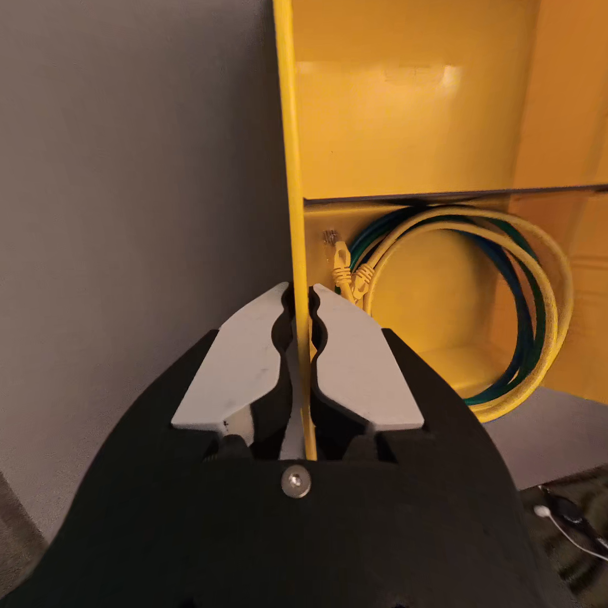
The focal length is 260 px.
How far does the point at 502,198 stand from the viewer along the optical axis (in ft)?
0.67

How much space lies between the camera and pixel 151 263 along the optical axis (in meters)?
0.18

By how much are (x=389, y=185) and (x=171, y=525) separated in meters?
0.21

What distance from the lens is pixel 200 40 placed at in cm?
15.2

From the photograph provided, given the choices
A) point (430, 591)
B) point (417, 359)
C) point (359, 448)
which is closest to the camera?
point (430, 591)

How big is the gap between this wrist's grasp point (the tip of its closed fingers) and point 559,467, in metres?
0.44

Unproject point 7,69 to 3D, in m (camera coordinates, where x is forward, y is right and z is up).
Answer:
(0.141, -0.164, 0.129)

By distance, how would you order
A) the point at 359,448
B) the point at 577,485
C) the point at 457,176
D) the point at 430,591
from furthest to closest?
the point at 577,485 → the point at 457,176 → the point at 359,448 → the point at 430,591

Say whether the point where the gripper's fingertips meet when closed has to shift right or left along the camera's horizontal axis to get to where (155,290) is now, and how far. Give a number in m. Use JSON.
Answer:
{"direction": "left", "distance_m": 0.108}

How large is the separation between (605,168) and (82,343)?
0.37m

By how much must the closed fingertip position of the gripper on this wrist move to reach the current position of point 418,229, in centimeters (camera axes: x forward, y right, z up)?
(4.0, 8.3, 4.5)

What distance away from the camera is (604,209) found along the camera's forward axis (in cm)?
16.1

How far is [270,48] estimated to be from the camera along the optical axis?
0.16 m

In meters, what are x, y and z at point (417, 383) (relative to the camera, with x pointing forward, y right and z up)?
(0.074, 0.033, -0.023)

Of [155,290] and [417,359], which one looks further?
[155,290]

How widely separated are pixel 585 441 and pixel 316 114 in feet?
1.59

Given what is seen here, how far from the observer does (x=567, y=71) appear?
0.17 meters

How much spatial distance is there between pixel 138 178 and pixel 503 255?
0.883 ft

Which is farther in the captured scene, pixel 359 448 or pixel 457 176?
pixel 457 176

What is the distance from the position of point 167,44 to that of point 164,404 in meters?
0.20

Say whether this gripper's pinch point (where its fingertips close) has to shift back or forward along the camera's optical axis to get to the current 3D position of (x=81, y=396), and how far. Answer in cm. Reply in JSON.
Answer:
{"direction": "forward", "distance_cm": 5.3}

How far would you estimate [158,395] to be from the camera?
0.233 ft

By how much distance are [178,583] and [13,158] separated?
23.0 cm

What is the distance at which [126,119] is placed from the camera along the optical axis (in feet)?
0.51

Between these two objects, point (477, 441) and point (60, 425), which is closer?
point (477, 441)

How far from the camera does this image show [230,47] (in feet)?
0.51

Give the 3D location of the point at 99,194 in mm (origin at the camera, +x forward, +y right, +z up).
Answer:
(164, -132, 71)
